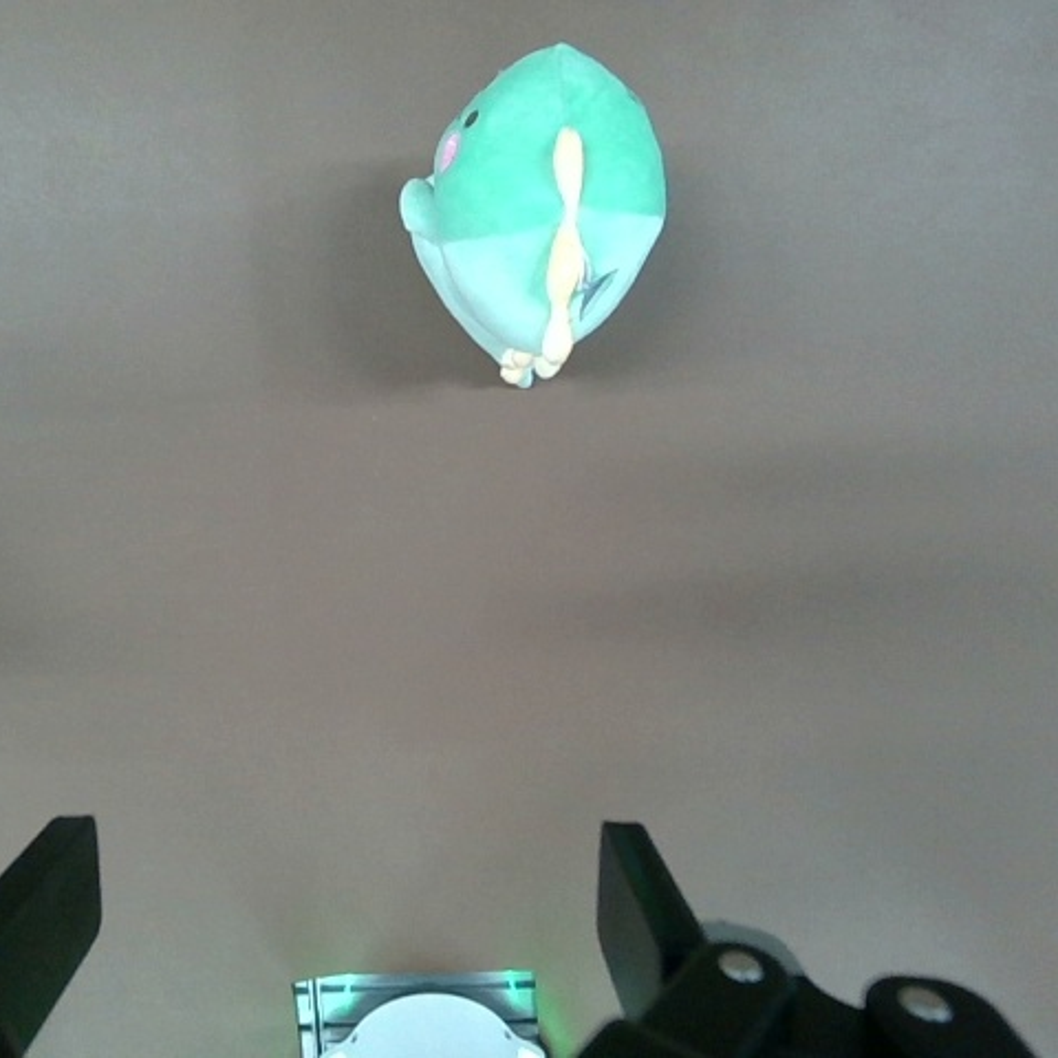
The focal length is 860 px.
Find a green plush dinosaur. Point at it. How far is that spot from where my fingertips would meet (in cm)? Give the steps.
Where the fingertips would meet: at (357, 843), depth ≈ 16.4 cm
Green plush dinosaur: at (532, 221), depth ≈ 35.2 cm
Forward = object depth − fingertip depth = 35.2 − 16.4 = 18.8 cm
Right of the fingertips ≈ 6.0 cm
Down from the fingertips ≈ -18.8 cm
Total distance = √(forward² + right² + down²) = √(18.8² + 6.0² + (-18.8)²) = 27.3 cm
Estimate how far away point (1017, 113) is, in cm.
49.9
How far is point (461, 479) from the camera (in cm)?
56.6
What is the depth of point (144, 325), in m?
0.539
